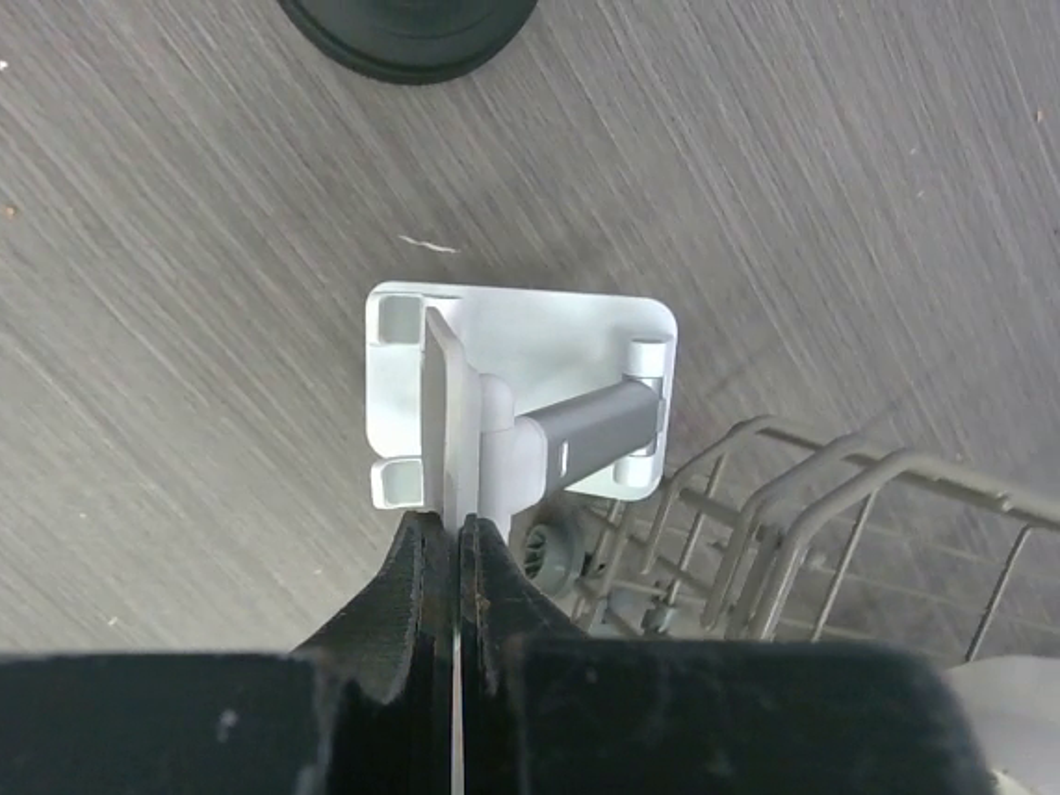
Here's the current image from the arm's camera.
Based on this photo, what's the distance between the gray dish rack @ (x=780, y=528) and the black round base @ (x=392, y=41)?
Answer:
about 21.2 cm
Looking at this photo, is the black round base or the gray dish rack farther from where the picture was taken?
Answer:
the black round base
